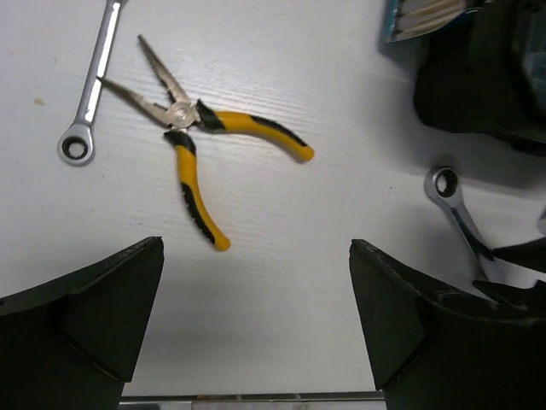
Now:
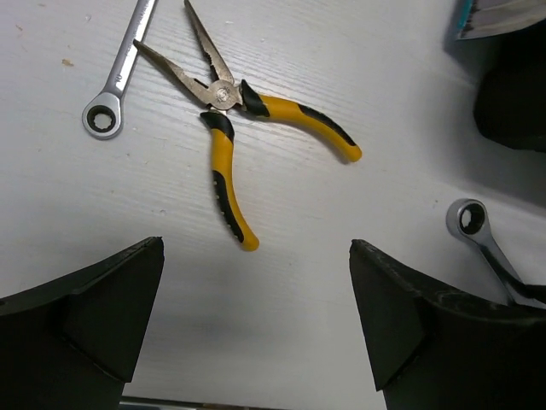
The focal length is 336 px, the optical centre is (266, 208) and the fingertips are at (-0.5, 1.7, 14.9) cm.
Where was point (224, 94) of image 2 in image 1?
[183, 114]
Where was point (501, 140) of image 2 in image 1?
[442, 126]
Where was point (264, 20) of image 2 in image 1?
[211, 45]
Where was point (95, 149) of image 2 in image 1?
[73, 175]
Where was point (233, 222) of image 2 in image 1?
[204, 227]
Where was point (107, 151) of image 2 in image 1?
[84, 176]
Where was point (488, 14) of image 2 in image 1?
[412, 18]
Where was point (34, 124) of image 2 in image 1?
[15, 159]
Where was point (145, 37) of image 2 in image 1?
[107, 71]
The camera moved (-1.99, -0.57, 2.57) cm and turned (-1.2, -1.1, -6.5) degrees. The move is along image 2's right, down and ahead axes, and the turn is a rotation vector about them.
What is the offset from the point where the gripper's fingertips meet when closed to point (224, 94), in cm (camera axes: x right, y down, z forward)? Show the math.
Match in image 1: (183, 114)
Lens distortion: small
Without the rotation = (183, 114) rotated by (1.2, 1.1, 6.5) degrees = (201, 98)
Parallax in x = 201 - 224 = -23 px
Pixels from centre = 201 - 266 = -65 px
Depth = (focal length · move right - pixels from centre · move ahead) / parallax = (336 · (-1.99) - (-65) · 2.57) / (-23) = (-668.64 - (-167.05)) / (-23) = -501.59 / (-23) = 21.8 cm
Right of the camera = (x - centre x) · depth / focal length = (224 - 266) · 21.8 / 336 = -2.7 cm
Down from the camera = (y - centre y) · depth / focal length = (94 - 208) · 21.8 / 336 = -7.4 cm
From the fingertips = (right, down, depth) - fingertips = (-2.7, -7.4, 21.8) - (-0.5, 1.7, 14.9) = (-2.2, -9.1, 6.9) cm
Between the fingers? no
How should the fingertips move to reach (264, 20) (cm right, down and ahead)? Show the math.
Match in image 1: (211, 45)
Lens distortion: small
Without the rotation = (211, 45) rotated by (1.2, 1.1, 6.5) degrees = (236, 32)
Parallax in x = 236 - 264 = -28 px
Pixels from centre = 236 - 266 = -30 px
Depth = (focal length · move right - pixels from centre · move ahead) / parallax = (336 · (-1.99) - (-30) · 2.57) / (-28) = (-668.64 - (-77.1)) / (-28) = -591.54 / (-28) = 21.1 cm
Right of the camera = (x - centre x) · depth / focal length = (264 - 266) · 21.1 / 336 = -0.1 cm
Down from the camera = (y - centre y) · depth / focal length = (20 - 208) · 21.1 / 336 = -11.8 cm
From the fingertips = (right, down, depth) - fingertips = (-0.1, -11.8, 21.1) - (-0.5, 1.7, 14.9) = (0.4, -13.5, 6.2) cm
Between the fingers? no
